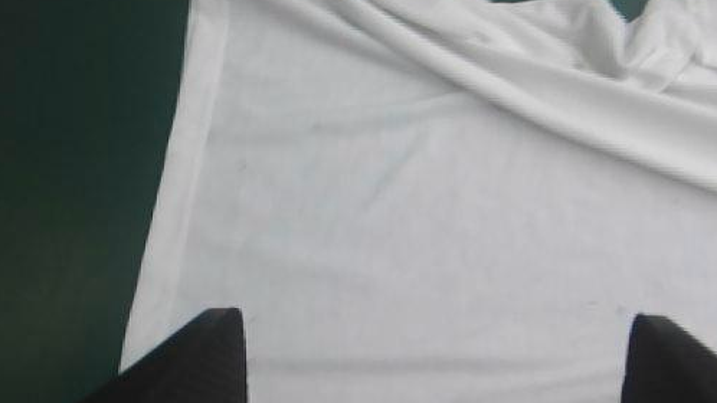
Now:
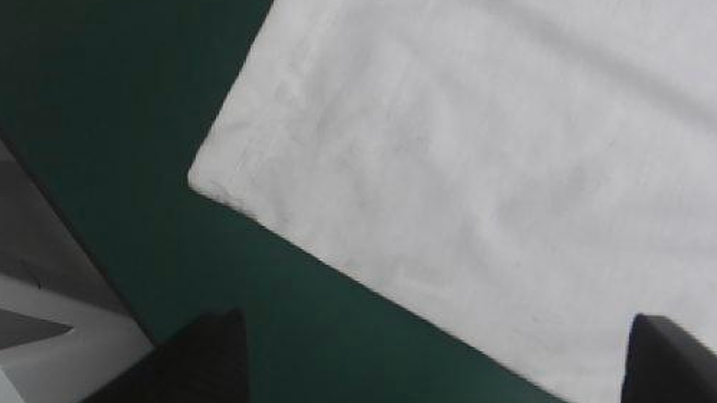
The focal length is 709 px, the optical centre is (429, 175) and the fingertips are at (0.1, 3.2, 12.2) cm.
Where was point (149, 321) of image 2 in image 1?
out of view
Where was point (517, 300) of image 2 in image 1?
out of view
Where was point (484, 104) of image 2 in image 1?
out of view
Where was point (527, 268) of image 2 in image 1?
out of view
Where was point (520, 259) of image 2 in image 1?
out of view
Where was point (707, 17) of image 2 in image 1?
[376, 308]
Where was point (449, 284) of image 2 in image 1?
out of view
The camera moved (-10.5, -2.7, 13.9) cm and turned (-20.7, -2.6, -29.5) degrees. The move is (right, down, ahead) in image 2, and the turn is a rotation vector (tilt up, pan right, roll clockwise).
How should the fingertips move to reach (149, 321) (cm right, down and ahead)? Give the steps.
Same point in image 1: out of view, so can't triangulate
Estimated depth ≈ 26.5 cm
Right of the camera = (x − centre x) × depth / focal length = (149 − 429) × 26.5 / 709 = -10.5 cm
Down from the camera = (y − centre y) × depth / focal length = (321 − 175) × 26.5 / 709 = 5.5 cm
From the fingertips = (right, down, depth) − fingertips = (-10.5, 5.5, 26.5) − (0.1, 3.2, 12.2) = (-10.6, 2.3, 14.3) cm
Between the fingers? no
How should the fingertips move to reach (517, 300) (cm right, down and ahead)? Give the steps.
Same point in image 1: out of view, so can't triangulate
Estimated depth ≈ 25.5 cm
Right of the camera = (x − centre x) × depth / focal length = (517 − 429) × 25.5 / 709 = 3.2 cm
Down from the camera = (y − centre y) × depth / focal length = (300 − 175) × 25.5 / 709 = 4.5 cm
From the fingertips = (right, down, depth) − fingertips = (3.2, 4.5, 25.5) − (0.1, 3.2, 12.2) = (3.1, 1.3, 13.3) cm
Between the fingers? no
